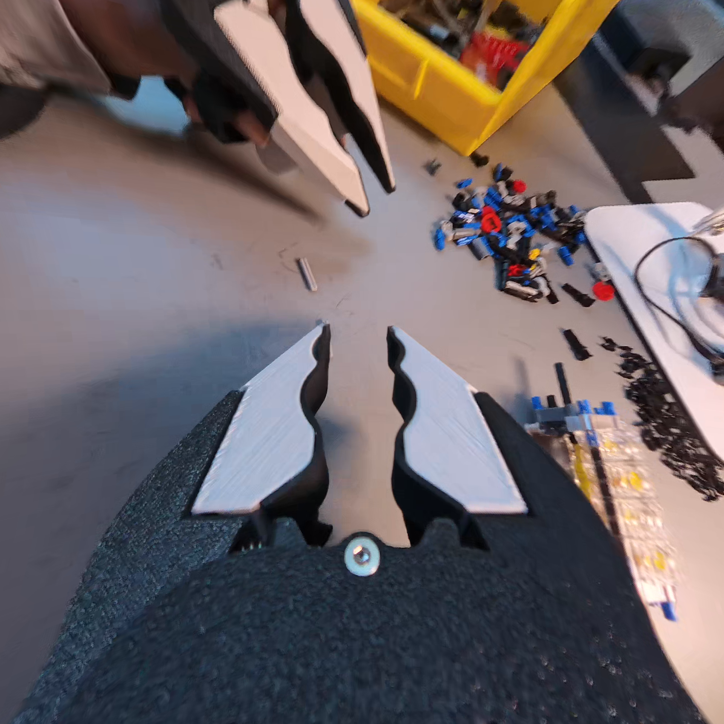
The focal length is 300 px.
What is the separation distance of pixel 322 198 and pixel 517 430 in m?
0.210

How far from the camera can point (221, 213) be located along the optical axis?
20.3 cm

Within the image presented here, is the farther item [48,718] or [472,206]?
[472,206]

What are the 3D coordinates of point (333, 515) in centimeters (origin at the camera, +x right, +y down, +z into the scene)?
(-1.4, 7.7, 15.3)

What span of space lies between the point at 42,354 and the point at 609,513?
289mm

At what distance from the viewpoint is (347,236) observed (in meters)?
0.215

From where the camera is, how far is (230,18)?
0.130 meters

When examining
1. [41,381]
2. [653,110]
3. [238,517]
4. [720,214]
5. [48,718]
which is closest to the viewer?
[48,718]

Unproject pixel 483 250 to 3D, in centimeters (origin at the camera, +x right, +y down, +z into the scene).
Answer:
(8.9, -8.1, 22.2)

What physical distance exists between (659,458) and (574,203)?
0.707 ft

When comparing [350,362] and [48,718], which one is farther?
[350,362]

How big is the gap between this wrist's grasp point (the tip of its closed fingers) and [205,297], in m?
0.100

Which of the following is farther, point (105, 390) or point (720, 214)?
point (720, 214)

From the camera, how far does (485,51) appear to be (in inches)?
11.84

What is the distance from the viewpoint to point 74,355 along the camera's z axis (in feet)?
0.517

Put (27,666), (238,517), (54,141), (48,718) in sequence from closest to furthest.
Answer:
(48,718)
(238,517)
(27,666)
(54,141)

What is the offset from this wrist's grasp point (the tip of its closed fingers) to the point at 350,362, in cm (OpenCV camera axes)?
(-0.7, 1.5, 3.0)

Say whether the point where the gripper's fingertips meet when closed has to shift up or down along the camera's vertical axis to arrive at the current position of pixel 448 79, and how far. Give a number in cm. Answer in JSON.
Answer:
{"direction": "up", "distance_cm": 18.7}

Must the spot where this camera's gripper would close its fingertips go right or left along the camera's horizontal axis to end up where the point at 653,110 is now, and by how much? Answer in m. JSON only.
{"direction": "right", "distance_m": 0.337}

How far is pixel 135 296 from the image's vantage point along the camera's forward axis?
17.4cm

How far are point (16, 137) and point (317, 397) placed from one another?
274 mm

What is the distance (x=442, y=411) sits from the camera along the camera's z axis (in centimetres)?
8.7

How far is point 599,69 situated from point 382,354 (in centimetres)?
47.1

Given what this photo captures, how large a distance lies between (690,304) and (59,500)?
41.9cm

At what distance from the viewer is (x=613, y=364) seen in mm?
216

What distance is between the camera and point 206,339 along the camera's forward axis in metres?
0.173

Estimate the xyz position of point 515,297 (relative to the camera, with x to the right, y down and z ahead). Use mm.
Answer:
(112, -47, 222)
